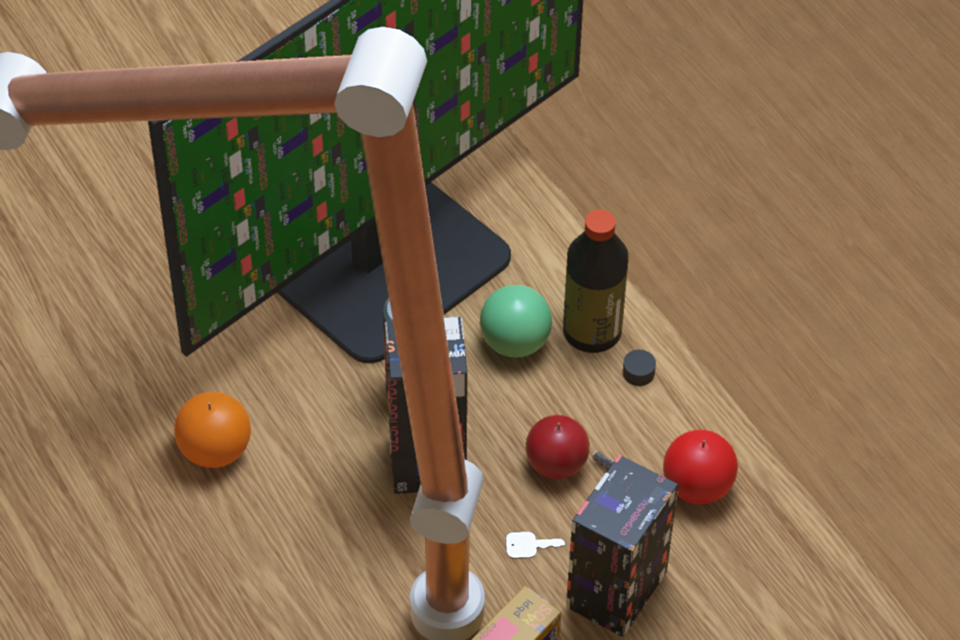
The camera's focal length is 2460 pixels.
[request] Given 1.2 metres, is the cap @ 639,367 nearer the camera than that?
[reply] No
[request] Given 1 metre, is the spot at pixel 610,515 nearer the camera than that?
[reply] No
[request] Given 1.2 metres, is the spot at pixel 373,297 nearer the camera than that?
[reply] No
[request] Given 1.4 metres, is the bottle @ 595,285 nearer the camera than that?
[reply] No
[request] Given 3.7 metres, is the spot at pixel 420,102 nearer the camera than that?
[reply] Yes
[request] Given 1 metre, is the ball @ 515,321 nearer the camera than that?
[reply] No
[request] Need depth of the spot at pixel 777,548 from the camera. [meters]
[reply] Roughly 2.40 metres
